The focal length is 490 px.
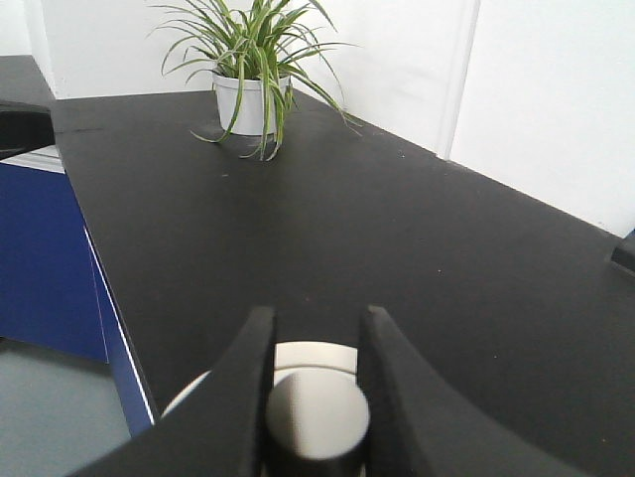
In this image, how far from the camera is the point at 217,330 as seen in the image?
0.531m

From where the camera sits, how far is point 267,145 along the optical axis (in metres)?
1.076

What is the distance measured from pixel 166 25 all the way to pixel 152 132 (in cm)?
40.9

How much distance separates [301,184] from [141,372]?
499 millimetres

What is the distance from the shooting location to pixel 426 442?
0.223ft

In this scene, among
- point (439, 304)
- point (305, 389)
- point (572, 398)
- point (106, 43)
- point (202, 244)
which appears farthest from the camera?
point (106, 43)

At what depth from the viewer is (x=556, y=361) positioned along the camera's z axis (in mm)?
524

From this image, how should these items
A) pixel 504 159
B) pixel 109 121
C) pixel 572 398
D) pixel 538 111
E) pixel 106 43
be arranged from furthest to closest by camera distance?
pixel 106 43 > pixel 109 121 > pixel 504 159 > pixel 538 111 > pixel 572 398

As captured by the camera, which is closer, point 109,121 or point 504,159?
point 504,159

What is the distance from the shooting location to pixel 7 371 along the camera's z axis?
1.437 metres

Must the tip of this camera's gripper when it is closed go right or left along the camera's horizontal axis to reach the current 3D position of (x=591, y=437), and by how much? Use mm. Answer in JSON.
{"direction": "right", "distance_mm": 243}

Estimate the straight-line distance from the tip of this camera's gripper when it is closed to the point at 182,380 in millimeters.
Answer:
387

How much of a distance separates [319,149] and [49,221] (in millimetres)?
687

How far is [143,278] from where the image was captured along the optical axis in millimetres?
608

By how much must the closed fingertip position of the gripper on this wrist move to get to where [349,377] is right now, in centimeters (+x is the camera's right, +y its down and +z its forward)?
(0.9, 1.3, 1.6)

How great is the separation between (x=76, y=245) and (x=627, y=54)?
119.9 cm

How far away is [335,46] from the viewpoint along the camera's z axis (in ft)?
4.471

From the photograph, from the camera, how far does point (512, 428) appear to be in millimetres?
441

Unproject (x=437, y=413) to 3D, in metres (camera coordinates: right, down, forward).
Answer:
(0.018, 0.030, 0.075)

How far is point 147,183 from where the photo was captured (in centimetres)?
86.1

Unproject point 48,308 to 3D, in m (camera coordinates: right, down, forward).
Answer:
(-0.738, 0.239, 1.345)

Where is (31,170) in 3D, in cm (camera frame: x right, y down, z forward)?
(-66.4, -11.8, 113.9)

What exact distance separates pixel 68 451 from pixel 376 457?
1397 millimetres

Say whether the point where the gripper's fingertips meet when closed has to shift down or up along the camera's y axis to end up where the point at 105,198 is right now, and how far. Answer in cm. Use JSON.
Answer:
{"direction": "up", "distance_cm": 6.8}

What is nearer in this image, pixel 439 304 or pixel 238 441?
pixel 238 441

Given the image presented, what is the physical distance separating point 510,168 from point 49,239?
1088 mm

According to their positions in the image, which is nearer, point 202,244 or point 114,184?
point 202,244
